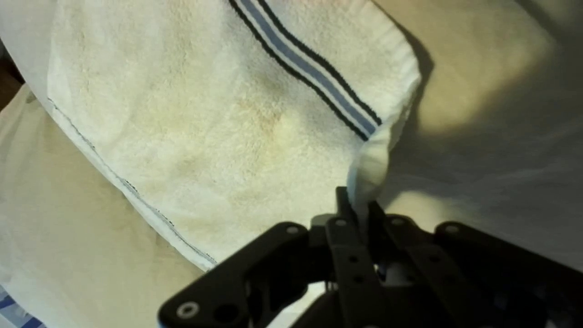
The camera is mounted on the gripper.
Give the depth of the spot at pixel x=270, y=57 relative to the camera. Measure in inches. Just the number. 7.4
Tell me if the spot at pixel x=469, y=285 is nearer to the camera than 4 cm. No.
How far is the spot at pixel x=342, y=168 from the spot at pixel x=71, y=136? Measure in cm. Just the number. 31.2
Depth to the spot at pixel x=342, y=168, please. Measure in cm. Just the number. 20.0
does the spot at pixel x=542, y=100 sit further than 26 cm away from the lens No.
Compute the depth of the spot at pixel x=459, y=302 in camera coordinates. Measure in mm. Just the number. 78
